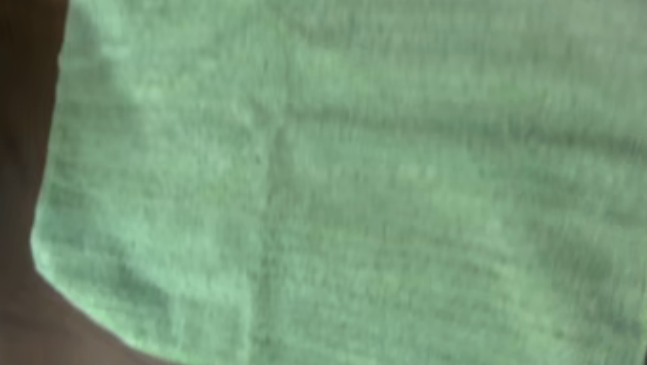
Q: What's the distance from my viewpoint to the surface at 355,136? Roughly is fine.
A: 27 centimeters
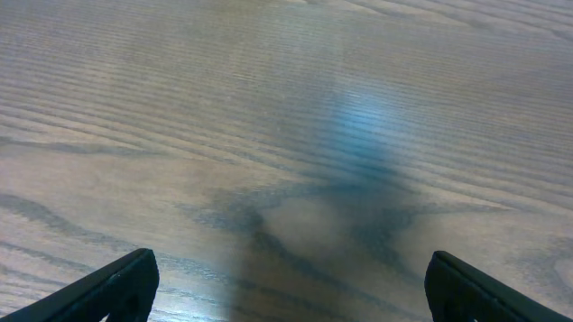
Q: What's the distance from my viewpoint to the surface at 48,189? Roughly is fine.
A: 20 centimeters
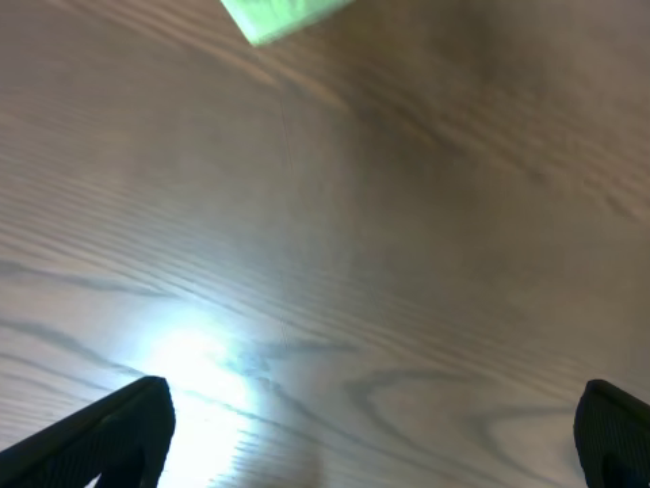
Q: What's the distance from my viewpoint to the surface at 485,50? Roughly is fine.
A: 36 centimeters
